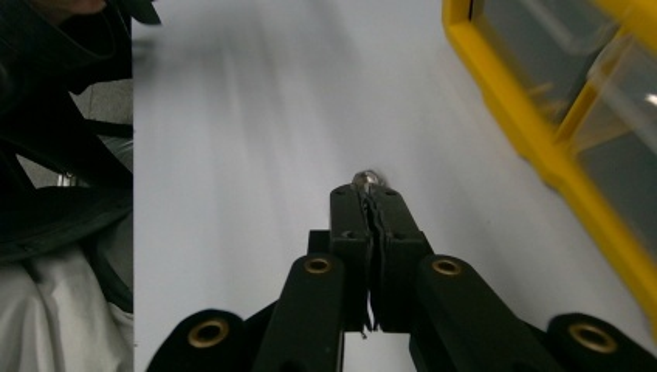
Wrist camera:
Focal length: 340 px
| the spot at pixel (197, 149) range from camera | 12in |
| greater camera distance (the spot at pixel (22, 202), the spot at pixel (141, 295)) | The spot at pixel (22, 202) |
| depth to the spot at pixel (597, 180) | 7in |
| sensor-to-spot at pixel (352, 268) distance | 3in |
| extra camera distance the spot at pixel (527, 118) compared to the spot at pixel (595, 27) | 3in |
